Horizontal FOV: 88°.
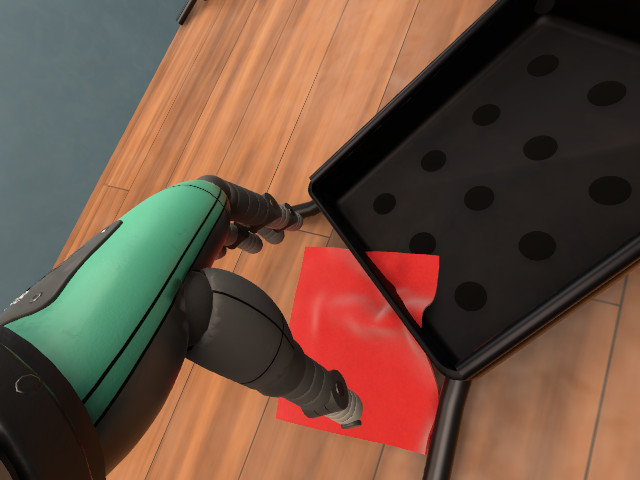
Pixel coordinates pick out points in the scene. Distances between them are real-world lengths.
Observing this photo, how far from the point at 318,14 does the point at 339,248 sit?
373mm

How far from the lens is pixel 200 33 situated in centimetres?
66.2

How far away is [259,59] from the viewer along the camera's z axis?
0.51 metres

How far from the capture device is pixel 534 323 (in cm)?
17.5

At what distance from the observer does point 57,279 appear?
0.08 metres

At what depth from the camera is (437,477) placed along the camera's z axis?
20.4cm

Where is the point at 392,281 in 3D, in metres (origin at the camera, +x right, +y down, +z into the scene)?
(0.059, 0.034, 0.270)

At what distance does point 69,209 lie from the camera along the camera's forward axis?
3.703 feet

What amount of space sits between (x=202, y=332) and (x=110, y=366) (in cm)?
2.9

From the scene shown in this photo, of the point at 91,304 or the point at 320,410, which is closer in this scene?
the point at 91,304

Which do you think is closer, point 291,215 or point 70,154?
point 291,215

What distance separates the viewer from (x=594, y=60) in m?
0.25

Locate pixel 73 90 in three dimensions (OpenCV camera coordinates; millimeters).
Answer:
(-804, -487, 1074)

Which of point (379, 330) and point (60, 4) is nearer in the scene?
point (379, 330)

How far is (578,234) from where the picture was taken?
22.1 centimetres

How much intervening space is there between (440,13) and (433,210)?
0.24m

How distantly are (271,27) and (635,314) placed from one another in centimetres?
57.4

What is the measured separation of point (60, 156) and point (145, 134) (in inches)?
27.21

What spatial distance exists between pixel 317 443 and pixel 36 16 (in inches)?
53.89

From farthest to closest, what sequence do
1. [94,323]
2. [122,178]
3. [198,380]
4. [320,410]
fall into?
[122,178] → [198,380] → [320,410] → [94,323]

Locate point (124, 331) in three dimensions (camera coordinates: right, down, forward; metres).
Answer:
(-0.042, 0.020, 0.071)

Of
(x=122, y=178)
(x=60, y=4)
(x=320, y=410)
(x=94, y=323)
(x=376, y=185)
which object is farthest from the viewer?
(x=60, y=4)

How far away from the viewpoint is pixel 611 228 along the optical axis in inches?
8.38
